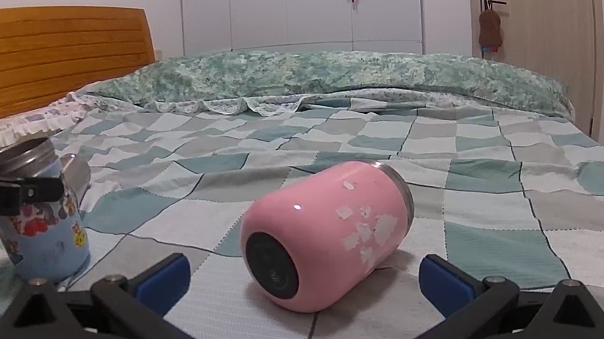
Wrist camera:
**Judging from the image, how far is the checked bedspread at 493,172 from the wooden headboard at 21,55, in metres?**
roughly 1.815 metres

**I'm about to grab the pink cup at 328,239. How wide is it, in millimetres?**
Looks like 75 millimetres.

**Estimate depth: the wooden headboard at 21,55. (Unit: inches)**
Its depth is about 45.6 inches.

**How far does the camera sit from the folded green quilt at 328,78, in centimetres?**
Estimated at 100.2 centimetres.

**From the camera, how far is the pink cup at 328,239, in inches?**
It's roughly 7.6 inches from the lens.

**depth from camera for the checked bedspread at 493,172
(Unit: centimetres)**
The depth is 41.8 centimetres.

